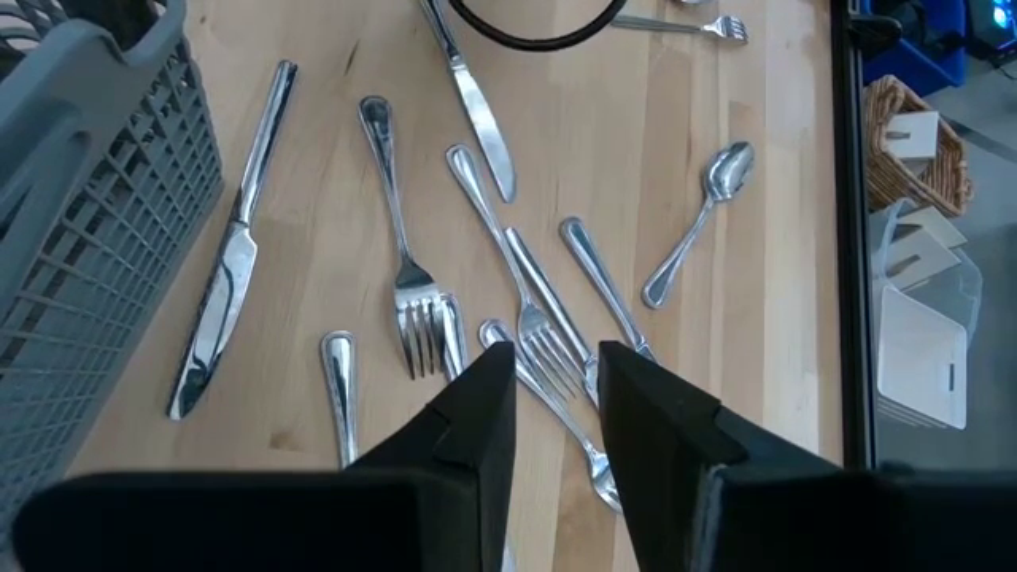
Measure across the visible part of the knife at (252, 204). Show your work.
Physical size ≈ 21.5 cm
Opposite edges: (186, 413), (296, 70)
Size in the image = sqrt((296 - 186)^2 + (413 - 70)^2) = 360 px
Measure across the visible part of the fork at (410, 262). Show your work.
Physical size ≈ 18.4 cm
Opposite edges: (381, 98), (430, 372)
Size in the image = sqrt((430 - 381)^2 + (372 - 98)^2) = 278 px
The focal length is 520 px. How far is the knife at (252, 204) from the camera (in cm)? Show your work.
Depth = focal length * physical size / size in the image = 520 * 21.5 / 360 = 31.1 cm
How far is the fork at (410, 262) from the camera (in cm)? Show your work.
Depth = focal length * physical size / size in the image = 520 * 18.4 / 278 = 34.4 cm
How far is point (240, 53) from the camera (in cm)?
31.8
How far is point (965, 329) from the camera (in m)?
1.578
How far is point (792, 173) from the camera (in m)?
0.505
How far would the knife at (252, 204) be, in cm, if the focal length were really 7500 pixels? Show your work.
Depth = focal length * physical size / size in the image = 7500 * 21.5 / 360 = 447.9 cm
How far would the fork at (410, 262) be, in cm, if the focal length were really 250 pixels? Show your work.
Depth = focal length * physical size / size in the image = 250 * 18.4 / 278 = 16.5 cm
